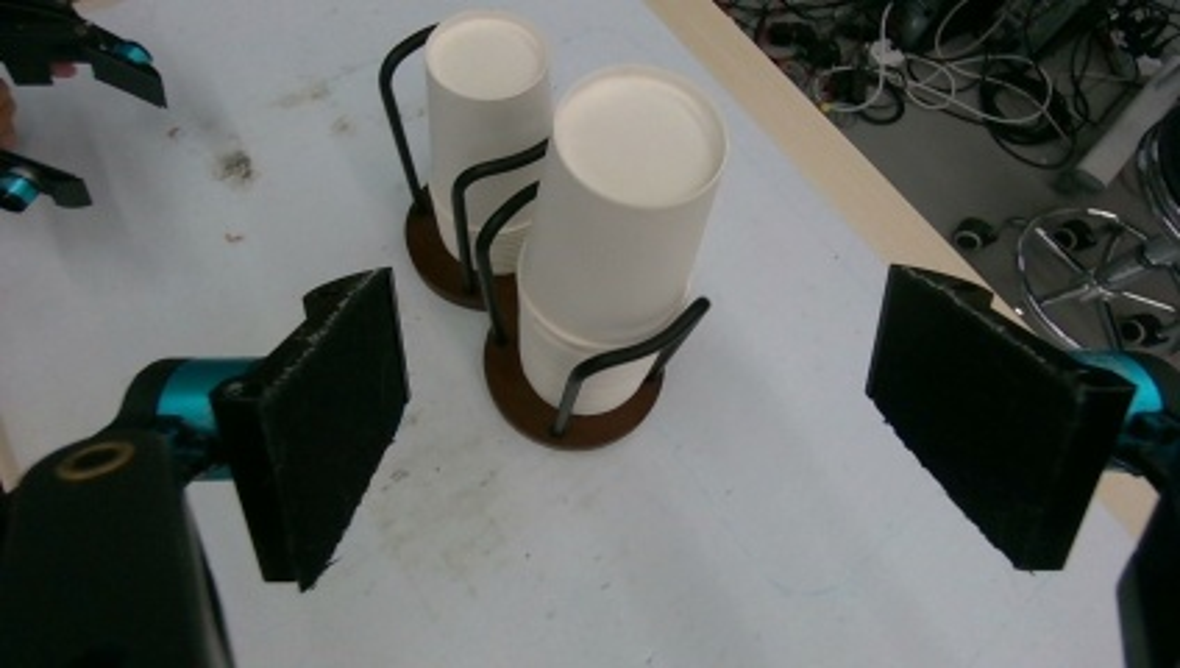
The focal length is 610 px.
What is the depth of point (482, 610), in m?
0.313
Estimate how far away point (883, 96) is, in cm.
132.1
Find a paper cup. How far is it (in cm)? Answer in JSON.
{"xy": [635, 146], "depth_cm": 18.3}
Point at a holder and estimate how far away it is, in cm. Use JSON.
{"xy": [563, 430], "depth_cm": 32.5}
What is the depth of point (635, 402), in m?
0.352
